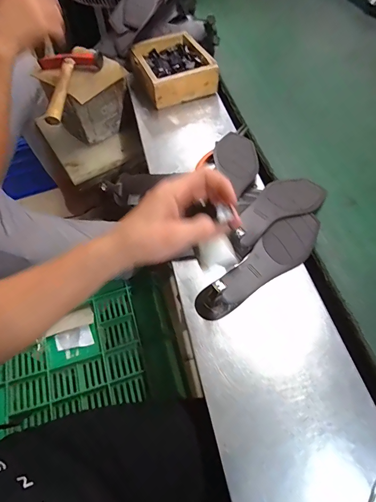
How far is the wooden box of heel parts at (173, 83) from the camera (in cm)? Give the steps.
Edges: (137, 79), (213, 58)
True size ~ 18.2 cm
Size in pixels = sqrt((213 - 137)**2 + (79 - 58)**2) = 79 px
Focal length ~ 330 px
Depth = focal length * true size / size in pixels = 330 * 18.2 / 79 = 76.0 cm
